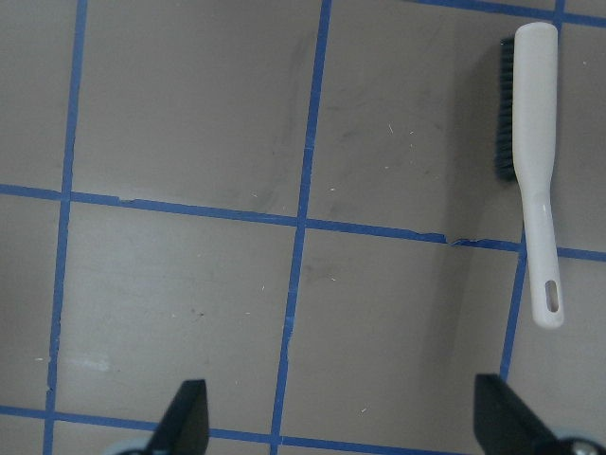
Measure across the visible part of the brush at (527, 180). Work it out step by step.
Physical size ≈ 23.1 cm
Edges: (524, 26), (529, 282)
Size in the image = √((529 − 524)² + (282 − 26)²) = 256 px
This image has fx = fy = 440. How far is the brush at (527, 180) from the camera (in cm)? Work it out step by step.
Distance = focal length × physical size ÷ size in the image = 440 × 23.1 ÷ 256 = 39.7 cm
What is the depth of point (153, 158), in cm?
45.1
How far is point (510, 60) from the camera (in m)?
0.440
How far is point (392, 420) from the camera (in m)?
0.480
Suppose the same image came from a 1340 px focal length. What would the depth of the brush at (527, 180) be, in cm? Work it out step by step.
Distance = focal length × physical size ÷ size in the image = 1340 × 23.1 ÷ 256 = 120.9 cm
